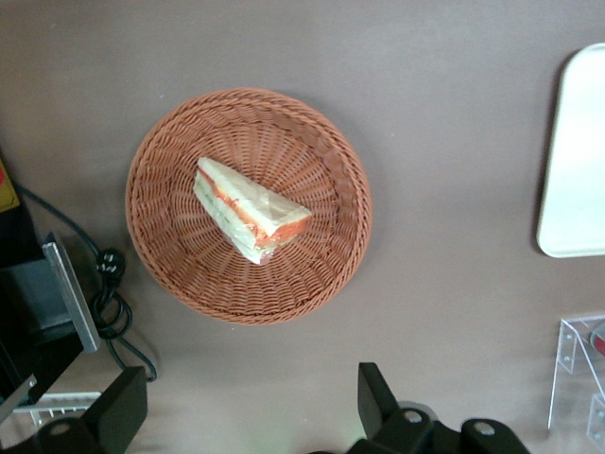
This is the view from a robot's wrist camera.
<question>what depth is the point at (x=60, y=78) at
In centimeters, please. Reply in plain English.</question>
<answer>43.4 cm, roughly.</answer>
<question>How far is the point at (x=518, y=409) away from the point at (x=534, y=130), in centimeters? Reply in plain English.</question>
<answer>It comes to 44.3 cm.</answer>
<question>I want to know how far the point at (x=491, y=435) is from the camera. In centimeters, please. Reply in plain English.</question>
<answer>Approximately 9.8 cm.</answer>
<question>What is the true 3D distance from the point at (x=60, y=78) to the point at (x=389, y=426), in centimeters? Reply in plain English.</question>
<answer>I get 51.6 cm.</answer>
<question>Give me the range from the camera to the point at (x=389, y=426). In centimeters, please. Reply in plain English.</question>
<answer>It's roughly 10.1 cm from the lens.</answer>
